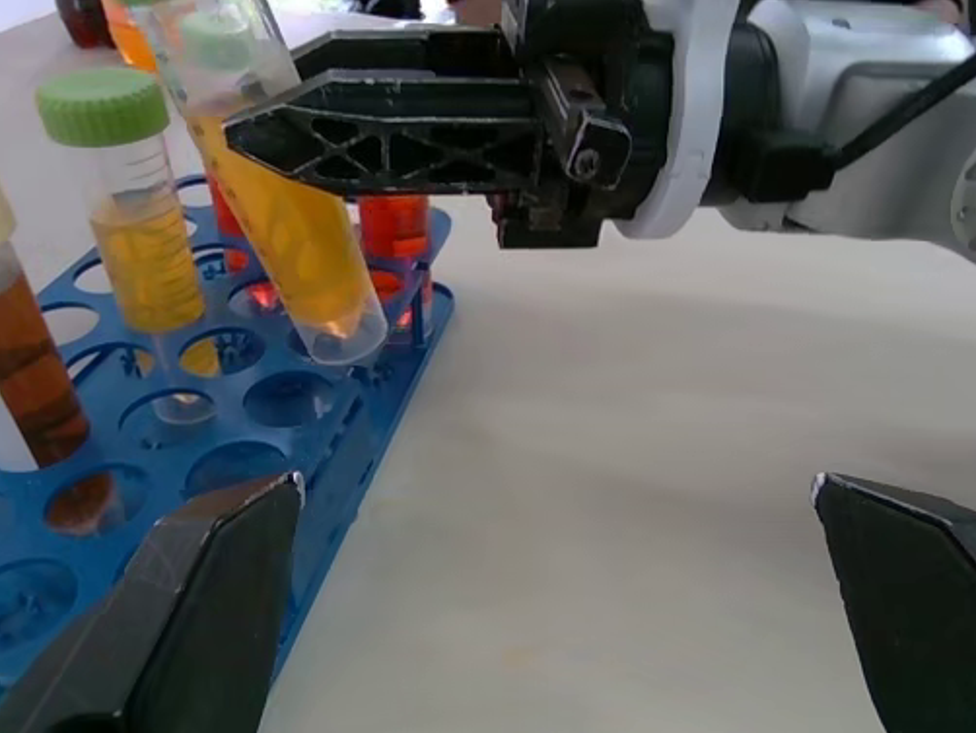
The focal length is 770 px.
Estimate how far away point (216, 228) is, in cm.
31.5
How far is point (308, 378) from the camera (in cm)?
25.1
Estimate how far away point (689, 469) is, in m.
0.282
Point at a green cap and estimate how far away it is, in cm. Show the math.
Pixel: (218, 41)
Opposite edges: (183, 41), (253, 41)
Size in pixels = 253 - 183 = 70 px
Actual size ≈ 1.6 cm
Depth = focal length · actual size / size in pixels = 770 · 1.6 / 70 = 17.6 cm
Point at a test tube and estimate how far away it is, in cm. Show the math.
Pixel: (105, 113)
Opposite edges: (90, 71), (176, 329)
Size in pixels = √((176 - 90)² + (329 - 71)²) = 272 px
Actual size ≈ 8.2 cm
Depth = focal length · actual size / size in pixels = 770 · 8.2 / 272 = 23.2 cm
